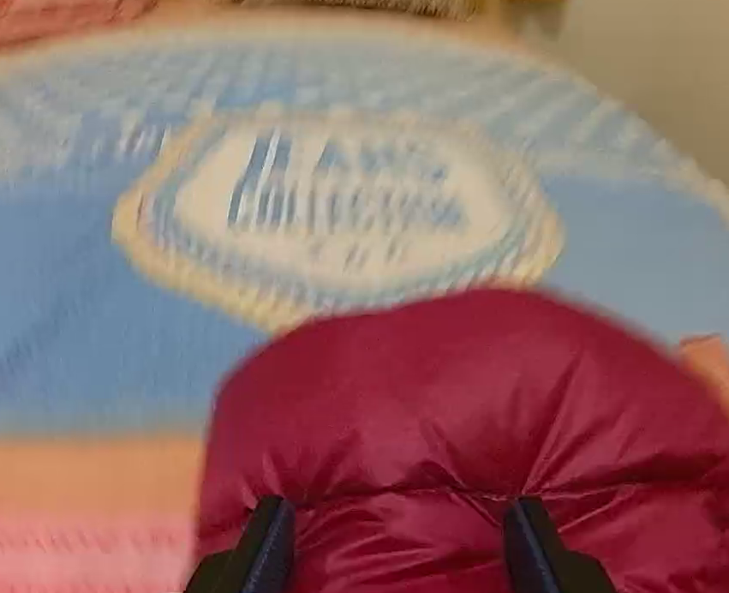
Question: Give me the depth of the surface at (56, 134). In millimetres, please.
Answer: 478 mm

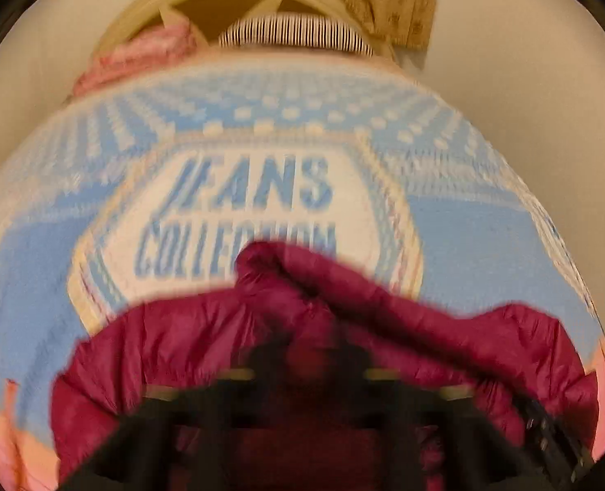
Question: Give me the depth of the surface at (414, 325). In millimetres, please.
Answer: 130 mm

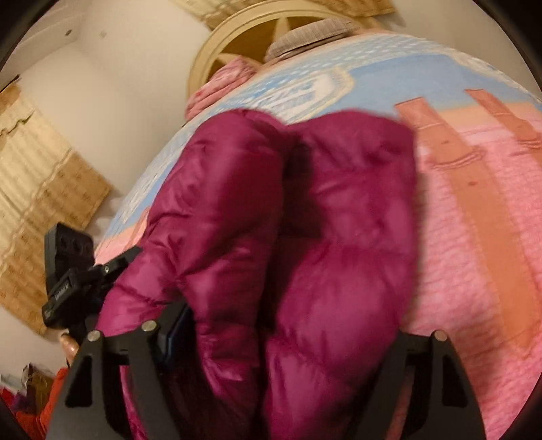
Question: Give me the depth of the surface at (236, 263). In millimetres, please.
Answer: 78 mm

